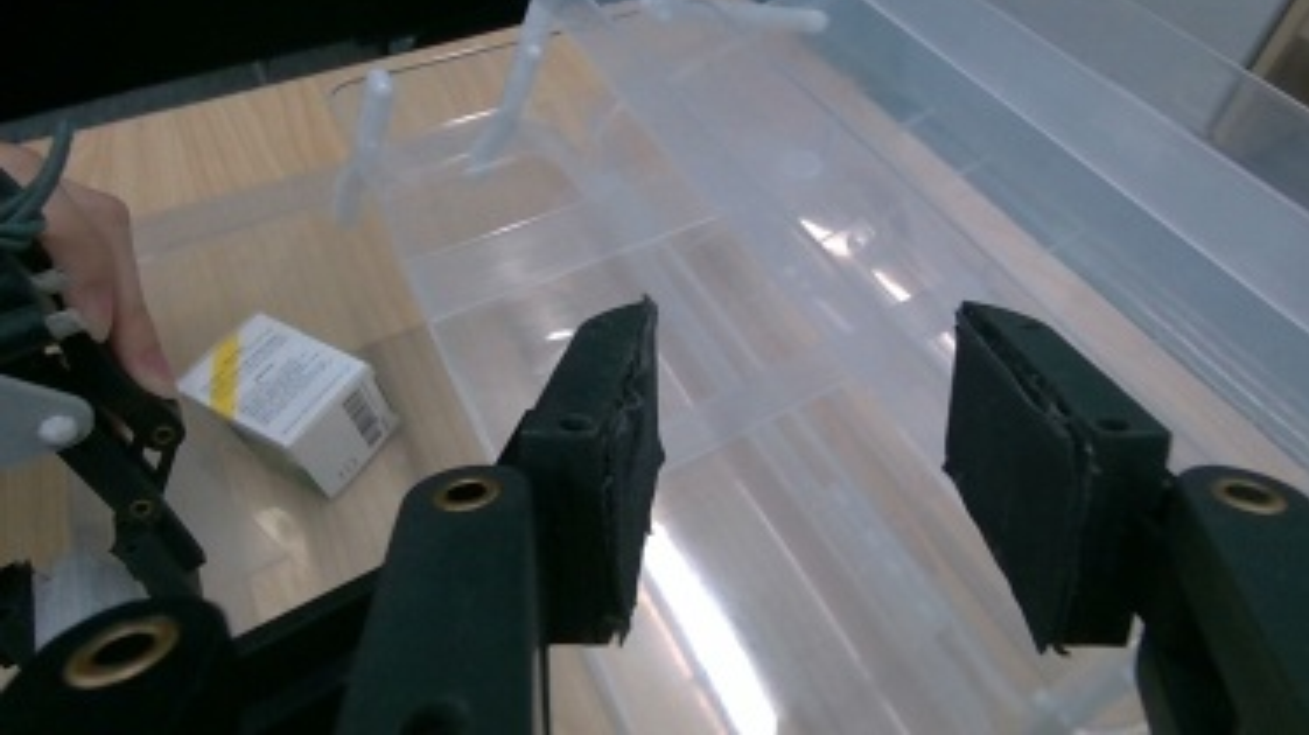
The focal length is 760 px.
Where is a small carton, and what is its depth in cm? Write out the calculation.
Pixel: (299, 400)
Endpoints: (222, 340), (377, 454)
Size in pixels = √((377 − 222)² + (454 − 340)²) = 192 px
True size ≈ 7.7 cm
Distance from the camera = focal length × true size / size in pixels = 760 × 7.7 / 192 = 30.5 cm
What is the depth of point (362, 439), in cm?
31.9
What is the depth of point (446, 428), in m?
0.35
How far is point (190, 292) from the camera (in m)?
0.39
